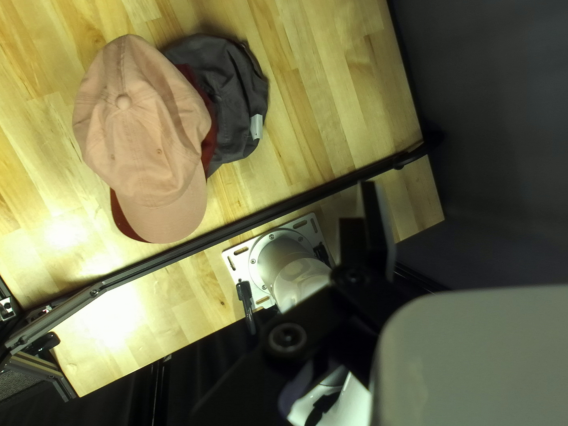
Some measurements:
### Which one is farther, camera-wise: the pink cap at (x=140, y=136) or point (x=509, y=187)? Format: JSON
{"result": "point (x=509, y=187)"}

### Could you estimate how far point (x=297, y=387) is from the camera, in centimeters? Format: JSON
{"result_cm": 9.0}

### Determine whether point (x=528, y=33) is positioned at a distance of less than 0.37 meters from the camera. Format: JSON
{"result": false}

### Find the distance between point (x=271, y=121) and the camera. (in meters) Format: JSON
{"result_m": 0.716}

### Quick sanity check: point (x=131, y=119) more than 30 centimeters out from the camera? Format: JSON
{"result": true}

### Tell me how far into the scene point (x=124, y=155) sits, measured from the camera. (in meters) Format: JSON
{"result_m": 0.553}

